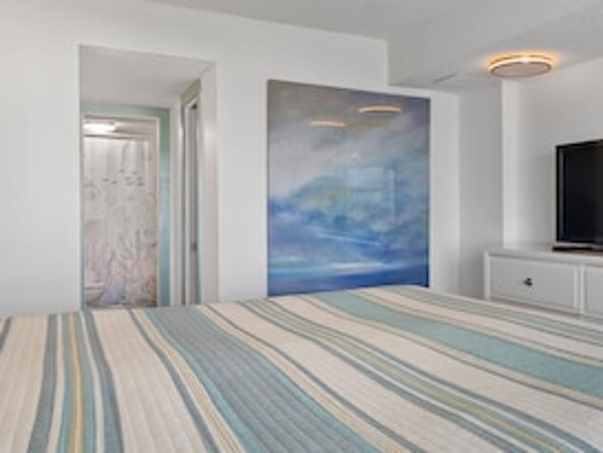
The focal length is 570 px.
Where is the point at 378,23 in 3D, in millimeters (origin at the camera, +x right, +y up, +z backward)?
(535, 1354, -3657)

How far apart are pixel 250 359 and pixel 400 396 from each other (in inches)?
17.6

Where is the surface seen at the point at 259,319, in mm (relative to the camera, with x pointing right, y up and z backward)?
(-116, -297, -1911)

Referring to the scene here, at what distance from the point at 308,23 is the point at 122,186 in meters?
3.08

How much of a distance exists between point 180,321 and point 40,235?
173 cm

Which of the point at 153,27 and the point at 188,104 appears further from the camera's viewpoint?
the point at 188,104

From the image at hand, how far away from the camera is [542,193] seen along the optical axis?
12.2 feet

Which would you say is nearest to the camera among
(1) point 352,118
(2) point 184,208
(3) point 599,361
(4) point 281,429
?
(4) point 281,429

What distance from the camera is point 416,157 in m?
4.14

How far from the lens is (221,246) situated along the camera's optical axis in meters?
3.69

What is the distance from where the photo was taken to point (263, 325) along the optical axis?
1.79 m

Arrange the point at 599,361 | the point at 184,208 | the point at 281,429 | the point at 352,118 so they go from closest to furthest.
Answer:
the point at 281,429
the point at 599,361
the point at 352,118
the point at 184,208

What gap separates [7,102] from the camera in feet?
10.8

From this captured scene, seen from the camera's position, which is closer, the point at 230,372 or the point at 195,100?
the point at 230,372

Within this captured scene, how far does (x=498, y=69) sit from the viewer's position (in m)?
3.28

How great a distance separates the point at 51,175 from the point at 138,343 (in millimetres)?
2019

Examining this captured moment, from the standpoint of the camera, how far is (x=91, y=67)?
13.0 feet

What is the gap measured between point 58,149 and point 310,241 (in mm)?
1557

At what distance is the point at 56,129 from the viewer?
11.0ft

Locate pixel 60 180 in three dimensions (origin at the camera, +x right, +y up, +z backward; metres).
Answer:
(-1.26, 0.27, -3.36)

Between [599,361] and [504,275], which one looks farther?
[504,275]

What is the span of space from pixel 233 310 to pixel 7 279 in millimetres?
1746

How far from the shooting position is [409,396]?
3.44 ft
